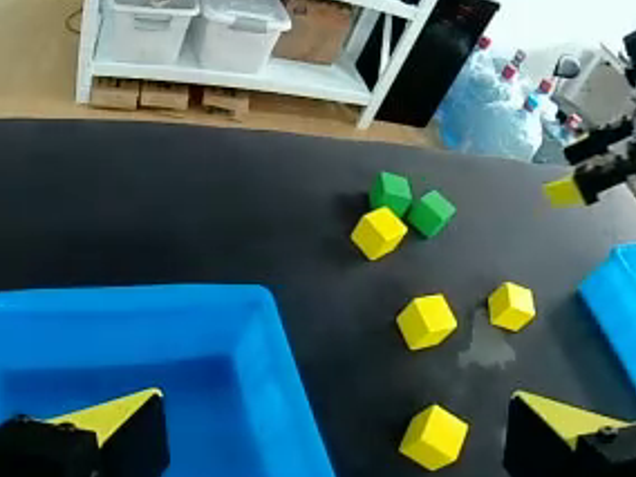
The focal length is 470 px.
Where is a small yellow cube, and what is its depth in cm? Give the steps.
Position in the image: (426, 323)
Edges: (402, 333), (450, 309)
Span in the image = sqrt((450 - 402)**2 + (333 - 309)**2) = 54 px
Actual span ~ 4.1 cm
Distance = focal length * actual span / span in the image = 470 * 4.1 / 54 = 35.7 cm
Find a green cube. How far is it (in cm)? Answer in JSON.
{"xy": [431, 216], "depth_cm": 43.9}
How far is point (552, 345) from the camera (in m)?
0.42
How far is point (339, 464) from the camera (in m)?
0.27
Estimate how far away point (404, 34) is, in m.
1.63
